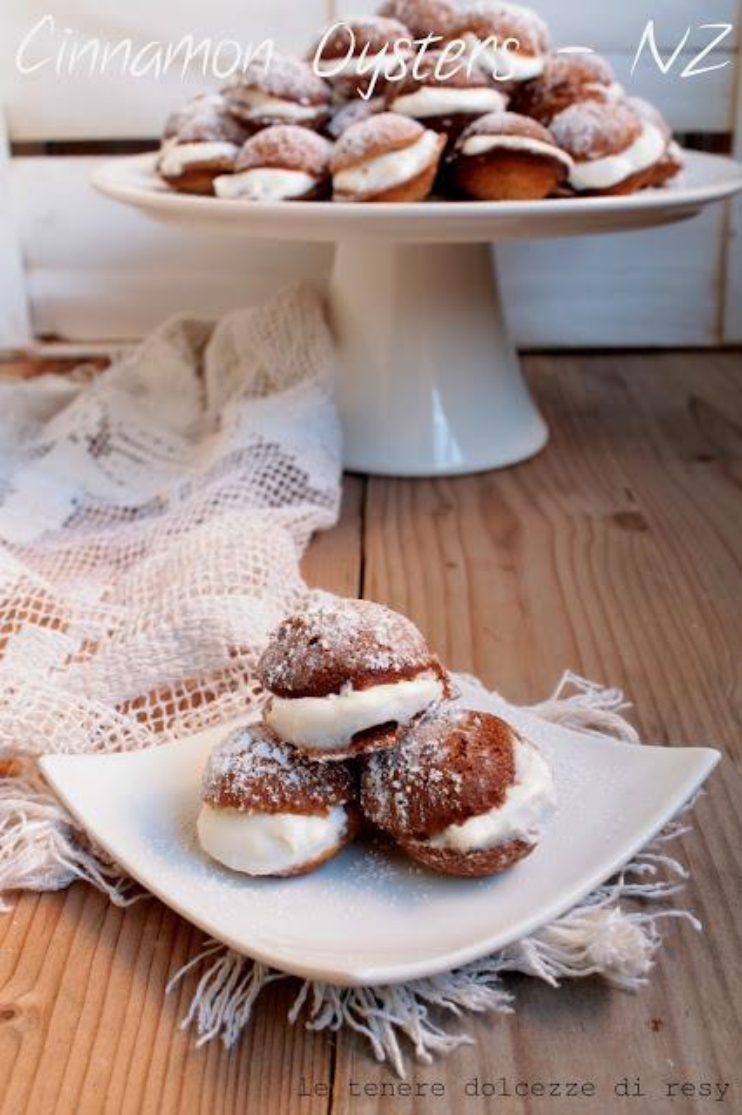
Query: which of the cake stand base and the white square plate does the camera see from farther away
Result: That would be the cake stand base.
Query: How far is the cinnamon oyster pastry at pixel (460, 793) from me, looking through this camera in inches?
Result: Roughly 22 inches from the viewpoint.
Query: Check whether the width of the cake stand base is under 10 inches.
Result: Yes.
